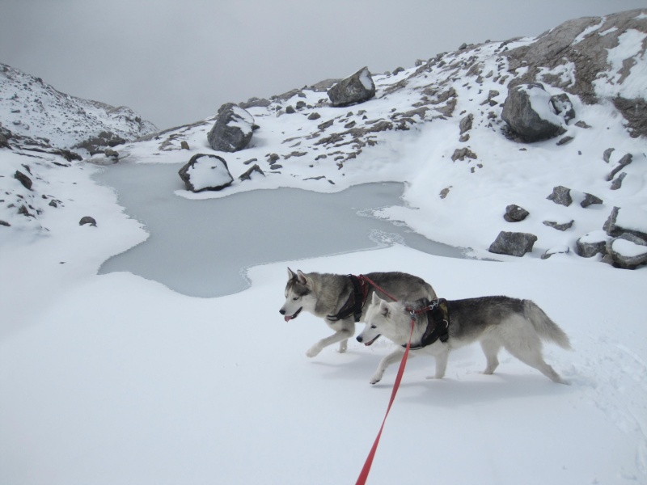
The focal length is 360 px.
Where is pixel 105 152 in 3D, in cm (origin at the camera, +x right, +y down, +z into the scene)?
(-1532, -634, 2498)

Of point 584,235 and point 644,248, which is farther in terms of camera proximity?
point 584,235

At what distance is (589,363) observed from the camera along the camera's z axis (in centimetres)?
439

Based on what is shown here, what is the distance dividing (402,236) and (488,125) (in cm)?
1238

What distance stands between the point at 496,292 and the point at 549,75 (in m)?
23.1

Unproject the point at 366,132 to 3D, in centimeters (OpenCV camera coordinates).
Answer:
(322, -823, 2648)

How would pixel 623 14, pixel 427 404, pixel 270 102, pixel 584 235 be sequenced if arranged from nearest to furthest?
1. pixel 427 404
2. pixel 584 235
3. pixel 623 14
4. pixel 270 102

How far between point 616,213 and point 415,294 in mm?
10572

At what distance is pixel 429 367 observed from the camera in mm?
5020

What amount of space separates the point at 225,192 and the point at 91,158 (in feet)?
40.3

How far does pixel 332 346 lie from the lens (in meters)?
5.89

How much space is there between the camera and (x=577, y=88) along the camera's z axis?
21.6 m

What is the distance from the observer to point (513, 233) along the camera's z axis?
13.2m

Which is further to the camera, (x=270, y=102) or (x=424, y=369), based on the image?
(x=270, y=102)

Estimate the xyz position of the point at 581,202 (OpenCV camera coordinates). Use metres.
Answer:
(10.78, -1.67, 14.87)

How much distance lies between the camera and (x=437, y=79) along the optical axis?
3334cm

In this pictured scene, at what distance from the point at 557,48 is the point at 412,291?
28278 millimetres

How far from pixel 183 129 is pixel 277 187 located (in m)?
18.0

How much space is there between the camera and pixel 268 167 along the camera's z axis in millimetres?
24094

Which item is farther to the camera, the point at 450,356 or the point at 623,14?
the point at 623,14

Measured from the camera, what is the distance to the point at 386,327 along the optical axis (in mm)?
4418

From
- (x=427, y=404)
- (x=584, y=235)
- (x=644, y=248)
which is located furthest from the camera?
(x=584, y=235)

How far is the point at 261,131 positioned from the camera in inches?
1220
